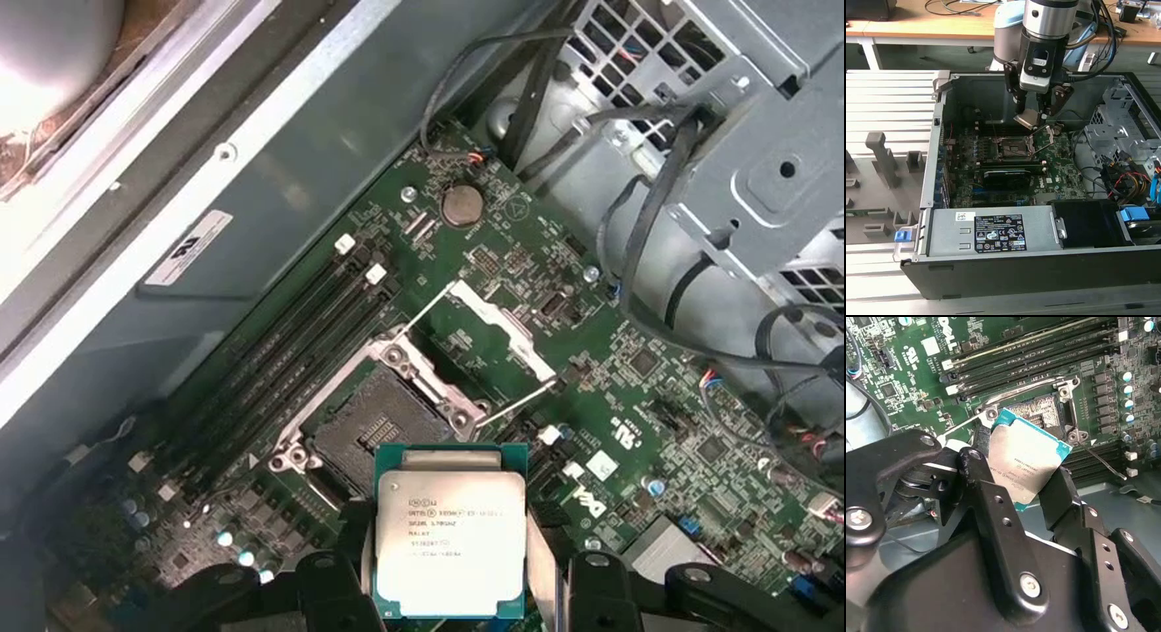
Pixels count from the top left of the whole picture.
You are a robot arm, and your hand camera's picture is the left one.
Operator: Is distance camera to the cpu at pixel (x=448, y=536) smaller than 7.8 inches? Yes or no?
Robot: yes
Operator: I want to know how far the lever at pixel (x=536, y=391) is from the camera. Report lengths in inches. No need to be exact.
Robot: 11 inches
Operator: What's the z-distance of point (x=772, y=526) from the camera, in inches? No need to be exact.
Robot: 11 inches
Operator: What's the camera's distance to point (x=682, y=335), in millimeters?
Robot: 283 millimeters
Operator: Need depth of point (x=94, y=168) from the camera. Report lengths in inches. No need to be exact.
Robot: 11 inches
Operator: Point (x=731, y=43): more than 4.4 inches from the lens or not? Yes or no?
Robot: yes
